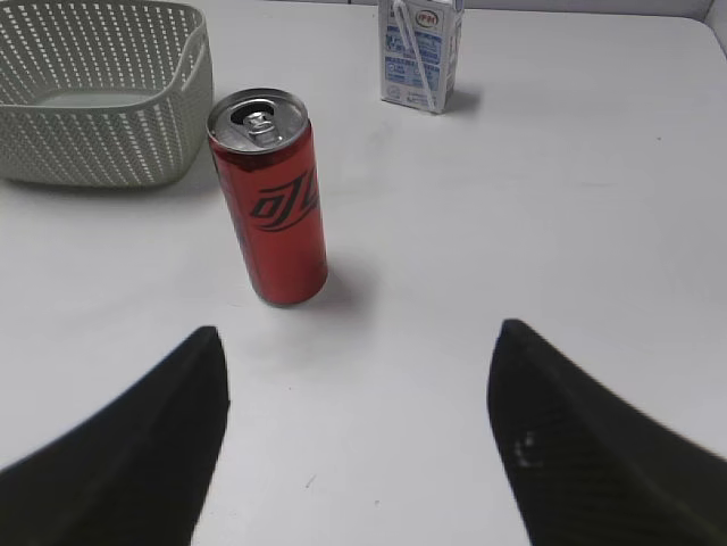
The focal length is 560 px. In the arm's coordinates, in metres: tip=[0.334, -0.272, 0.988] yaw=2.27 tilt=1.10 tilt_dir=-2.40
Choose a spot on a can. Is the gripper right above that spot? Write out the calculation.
Can: at (274, 209)
Going straight down, the gripper lands: below the picture
Error right in the picture: about -0.055 m
Error up in the picture: about 0.159 m
Picture right, in the arm's axes = (cos(yaw), sin(yaw)) = (cos(2.27), sin(2.27)) = (-0.644, 0.765)
Picture up, in the arm's axes = (-sin(yaw), cos(yaw)) = (-0.765, -0.644)
Move = error right * picture right + error up * picture up = -0.055 * (-0.644, 0.765) + 0.159 * (-0.765, -0.644) = (-0.086, -0.144) m
New position = tip + move = (0.334, -0.272) + (-0.086, -0.144) = (0.248, -0.416) m
Distance to move = sqrt((-0.086)^2 + (-0.144)^2) = 0.168 m
Lined up (within 0.02 m)? 0.168 >= 0.02, so no
